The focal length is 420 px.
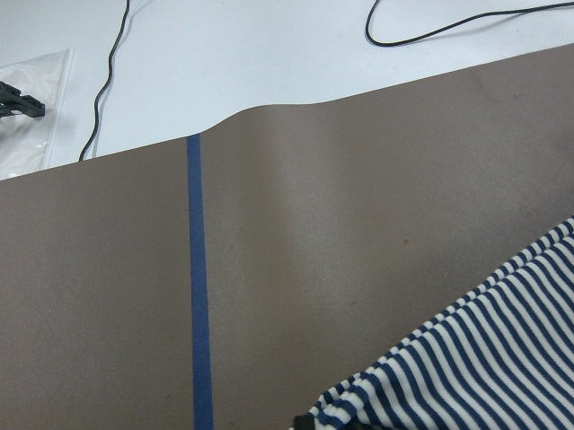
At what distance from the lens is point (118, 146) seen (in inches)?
18.23

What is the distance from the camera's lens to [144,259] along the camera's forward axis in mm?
260

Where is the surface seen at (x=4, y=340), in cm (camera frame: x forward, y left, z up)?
(25.1, 17.0, -7.6)

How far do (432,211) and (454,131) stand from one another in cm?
6.0

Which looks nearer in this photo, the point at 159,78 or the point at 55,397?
the point at 55,397

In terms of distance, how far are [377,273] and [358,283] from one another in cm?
1.2

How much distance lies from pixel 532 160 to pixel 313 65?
288 millimetres

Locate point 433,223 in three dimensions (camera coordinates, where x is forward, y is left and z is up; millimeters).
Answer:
(236, -83, -5)

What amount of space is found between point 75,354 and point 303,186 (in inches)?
6.52

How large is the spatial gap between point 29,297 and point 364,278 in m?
0.21

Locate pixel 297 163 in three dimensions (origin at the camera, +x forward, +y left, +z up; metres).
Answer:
(0.273, -0.007, 0.033)

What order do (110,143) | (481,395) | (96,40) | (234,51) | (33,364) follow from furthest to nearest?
(96,40)
(234,51)
(110,143)
(33,364)
(481,395)

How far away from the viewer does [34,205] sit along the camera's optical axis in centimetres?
30.0

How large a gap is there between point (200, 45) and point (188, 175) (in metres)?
0.30

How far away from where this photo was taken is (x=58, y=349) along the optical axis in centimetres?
24.1

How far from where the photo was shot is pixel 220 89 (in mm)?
478

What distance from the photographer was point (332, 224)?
24.7cm

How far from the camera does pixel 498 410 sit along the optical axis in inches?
6.49

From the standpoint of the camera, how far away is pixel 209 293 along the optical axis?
24.0 cm

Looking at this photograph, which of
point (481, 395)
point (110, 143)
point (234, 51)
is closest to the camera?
point (481, 395)

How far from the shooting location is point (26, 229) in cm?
29.0

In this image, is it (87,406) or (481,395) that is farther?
(87,406)

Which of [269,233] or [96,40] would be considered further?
[96,40]
